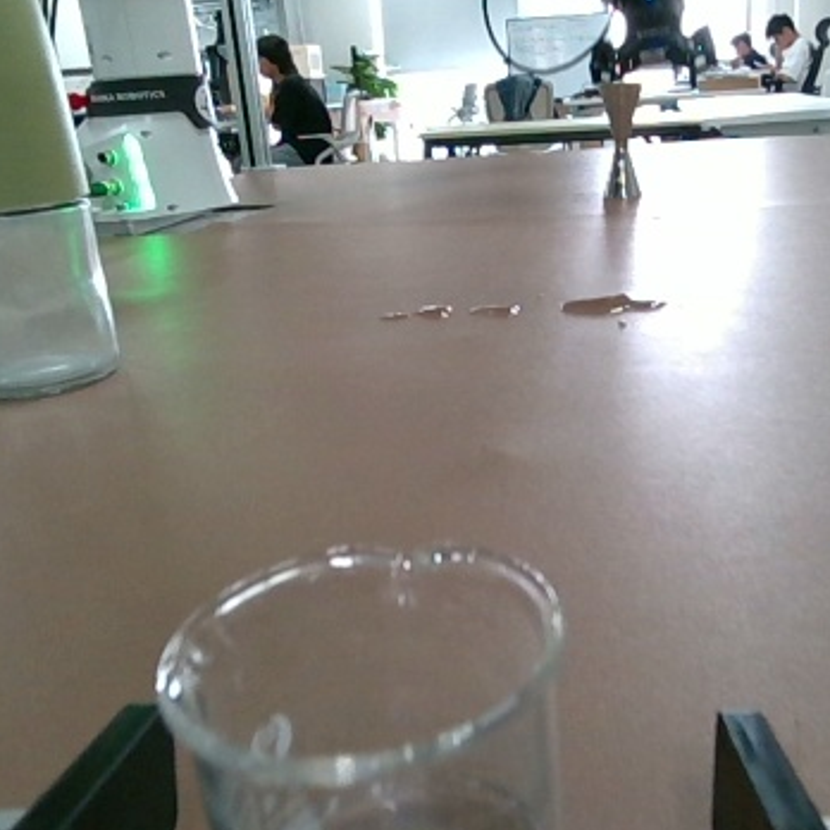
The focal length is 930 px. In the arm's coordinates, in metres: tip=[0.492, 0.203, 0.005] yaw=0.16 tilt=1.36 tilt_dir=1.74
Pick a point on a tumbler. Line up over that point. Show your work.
Tumbler: at (370, 773)
Going straight down, the gripper lands at: (461, 795)
Error right in the image ≈ -0.010 m
Error up in the image ≈ -0.024 m (measured in the arm's xy plane; from this camera angle, the point appears above the landing spot)
Image right, in the arm's axes = (cos(yaw), sin(yaw)) = (cos(0.16), sin(0.16)) = (0.987, 0.159)
Image up, in the arm's axes = (-sin(yaw), cos(yaw)) = (-0.159, 0.987)
Move = error right · image right + error up · image up = -0.010 · (0.987, 0.159) + (-0.024) · (-0.159, 0.987) = (-0.006, -0.025) m
Goal = tip + move = (0.492, 0.203) + (-0.006, -0.025) = (0.486, 0.178) m
Length of the move = √((-0.006)² + (-0.025)²) = 0.026 m
Lined up already (within 0.02 m)? 0.026 ≥ 0.02, so no
